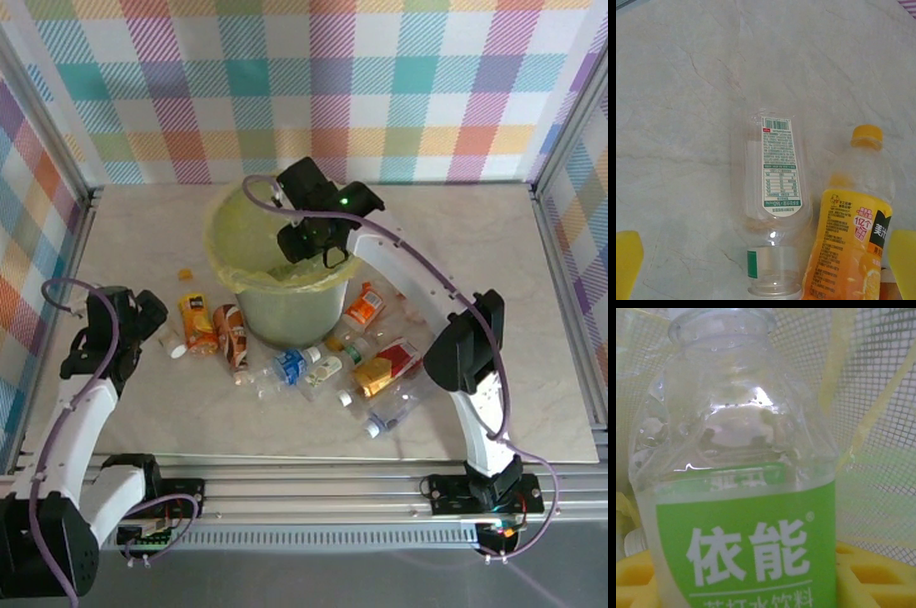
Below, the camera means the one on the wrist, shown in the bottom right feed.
In gripper coordinates, how is the bright green label at pixel column 745, row 515 offset from the fingertips? No need to be exact. Don't use digits.
Answer:
left: zero centimetres, up: four centimetres, back: three centimetres
